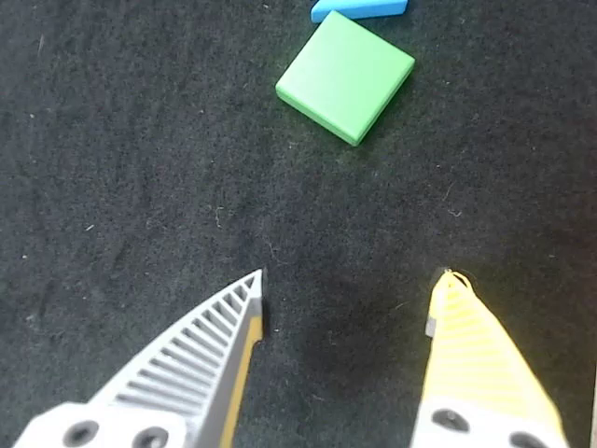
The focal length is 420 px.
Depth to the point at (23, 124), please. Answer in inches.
6.7 in
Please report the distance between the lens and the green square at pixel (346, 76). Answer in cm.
14.8 cm
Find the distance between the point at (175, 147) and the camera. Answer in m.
0.160 m
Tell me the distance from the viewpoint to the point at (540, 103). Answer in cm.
14.7 cm
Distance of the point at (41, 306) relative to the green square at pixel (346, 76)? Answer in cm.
13.9 cm
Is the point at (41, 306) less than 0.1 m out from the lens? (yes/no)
no
